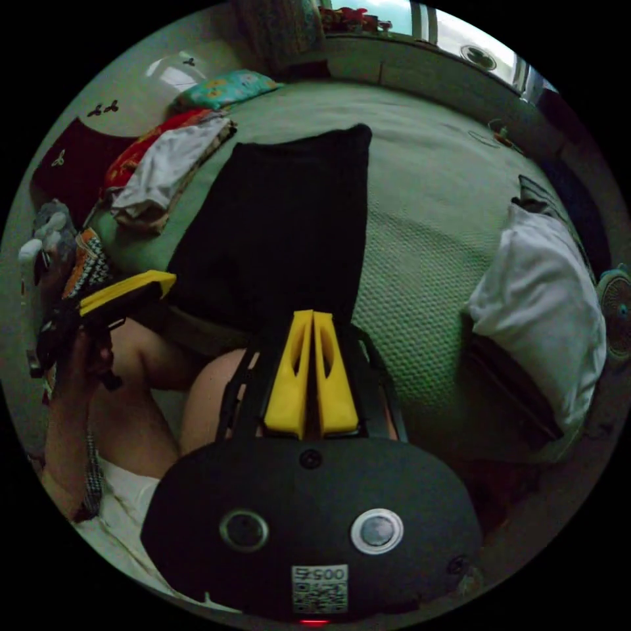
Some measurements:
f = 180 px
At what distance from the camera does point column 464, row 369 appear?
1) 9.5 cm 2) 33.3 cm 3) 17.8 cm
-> 3) 17.8 cm
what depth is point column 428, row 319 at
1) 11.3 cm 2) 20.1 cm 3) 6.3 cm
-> 2) 20.1 cm
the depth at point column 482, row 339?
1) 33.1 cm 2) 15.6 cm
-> 2) 15.6 cm
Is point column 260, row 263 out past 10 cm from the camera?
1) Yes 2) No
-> 1) Yes
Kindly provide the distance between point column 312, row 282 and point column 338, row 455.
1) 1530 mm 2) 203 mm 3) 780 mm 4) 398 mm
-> 2) 203 mm
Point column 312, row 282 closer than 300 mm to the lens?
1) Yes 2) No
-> 1) Yes
